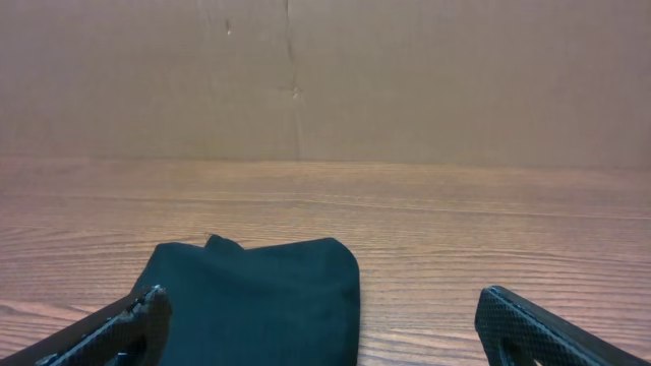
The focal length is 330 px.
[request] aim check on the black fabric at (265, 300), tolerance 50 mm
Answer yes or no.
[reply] No.
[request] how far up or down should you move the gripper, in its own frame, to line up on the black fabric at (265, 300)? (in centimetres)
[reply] Down 12 cm.
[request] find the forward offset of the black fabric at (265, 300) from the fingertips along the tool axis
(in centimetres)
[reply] 12 cm.
